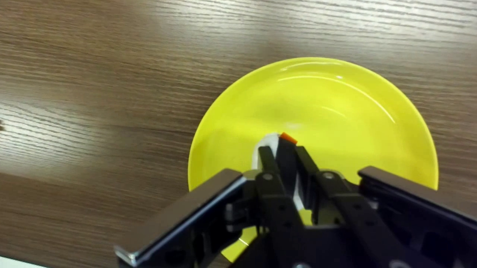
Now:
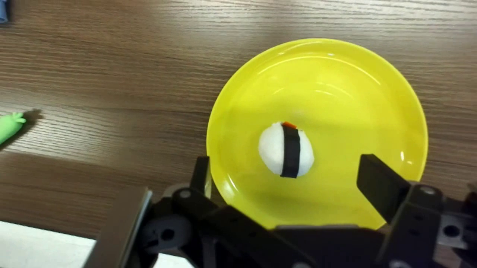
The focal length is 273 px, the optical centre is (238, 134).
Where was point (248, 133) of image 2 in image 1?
[237, 157]
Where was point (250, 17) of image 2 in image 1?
[244, 28]
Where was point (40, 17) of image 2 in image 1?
[3, 15]
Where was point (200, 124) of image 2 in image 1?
[183, 145]
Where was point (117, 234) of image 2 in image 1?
on the gripper
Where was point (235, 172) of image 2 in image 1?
hidden
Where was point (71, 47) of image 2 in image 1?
[39, 51]
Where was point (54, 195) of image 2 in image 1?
[12, 218]
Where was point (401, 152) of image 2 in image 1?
hidden
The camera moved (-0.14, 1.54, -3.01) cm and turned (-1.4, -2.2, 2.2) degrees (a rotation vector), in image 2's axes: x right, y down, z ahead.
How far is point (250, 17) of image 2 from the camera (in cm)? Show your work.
Same point in image 1: (244, 28)
Lens distortion: small
With the camera's turn undone = (244, 28) rotated by (1.4, 2.2, -2.2) degrees = (250, 20)
Parallax in y = 20 − 17 = 3 px, too small to triangulate
Depth by eye ≈ 24.7 cm
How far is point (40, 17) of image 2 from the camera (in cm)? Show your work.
Same point in image 1: (3, 15)
Lens distortion: small
With the camera's turn undone = (3, 15) rotated by (1.4, 2.2, -2.2) degrees = (14, 20)
Parallax in x = 14 − 40 = -26 px
Pixels from centre = 14 − 238 = -224 px
Depth = (focal length × move right − pixels from centre × move ahead) / parallax = (273 × (-0.14) − (-224) × (-3.01)) / (-26) = (-38.22 − 674.24) / (-26) = -712.46 / (-26) = 27.4 cm
